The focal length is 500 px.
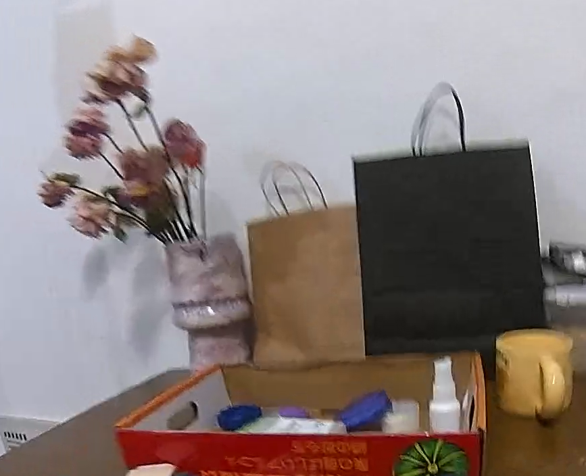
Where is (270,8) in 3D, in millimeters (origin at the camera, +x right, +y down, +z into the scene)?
(-45, -431, 865)

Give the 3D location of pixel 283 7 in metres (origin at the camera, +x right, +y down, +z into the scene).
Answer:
(-0.022, -0.428, 0.854)

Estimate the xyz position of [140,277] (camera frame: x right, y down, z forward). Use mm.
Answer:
(-315, 72, 1007)

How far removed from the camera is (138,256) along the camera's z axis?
3.301 ft

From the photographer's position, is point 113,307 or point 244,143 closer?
point 244,143

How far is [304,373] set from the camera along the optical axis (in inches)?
23.51

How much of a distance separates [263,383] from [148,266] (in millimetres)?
479

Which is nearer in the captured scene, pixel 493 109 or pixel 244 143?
pixel 493 109

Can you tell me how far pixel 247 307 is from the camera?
84.9 cm

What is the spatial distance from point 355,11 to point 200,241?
0.471 meters

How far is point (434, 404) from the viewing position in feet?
1.349

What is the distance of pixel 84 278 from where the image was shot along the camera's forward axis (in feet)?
3.518

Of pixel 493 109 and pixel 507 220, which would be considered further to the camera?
pixel 493 109

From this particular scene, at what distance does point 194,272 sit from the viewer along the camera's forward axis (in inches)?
31.66

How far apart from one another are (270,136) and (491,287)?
45.7 centimetres

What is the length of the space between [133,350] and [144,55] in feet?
2.108

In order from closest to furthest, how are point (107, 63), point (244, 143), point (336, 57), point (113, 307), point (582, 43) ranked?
point (107, 63) < point (582, 43) < point (336, 57) < point (244, 143) < point (113, 307)

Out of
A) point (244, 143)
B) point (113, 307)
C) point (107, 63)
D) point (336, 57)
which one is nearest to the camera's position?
point (107, 63)

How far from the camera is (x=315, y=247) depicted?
78.7 cm

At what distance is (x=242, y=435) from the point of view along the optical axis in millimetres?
378

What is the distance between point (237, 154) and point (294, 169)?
115mm

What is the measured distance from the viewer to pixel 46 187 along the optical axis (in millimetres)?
861

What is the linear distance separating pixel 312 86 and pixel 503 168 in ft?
1.186
